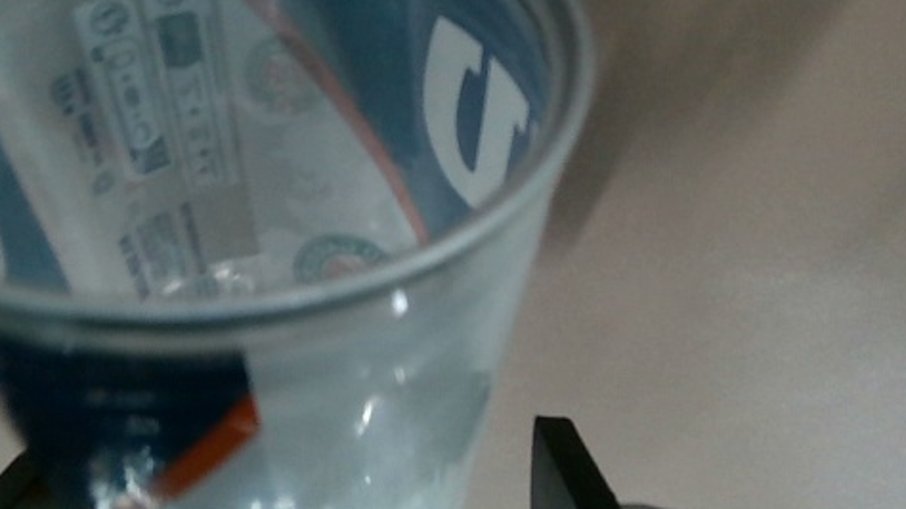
Prompt: up or down in the cam view to aim at the blue label
Response: Up

Prompt: How far into the scene is the blue label, counting from the camera? I need it in m.
Response: ~0.13 m

Prompt: Does aligning the hand with the blue label involve moving right?
Response: Yep

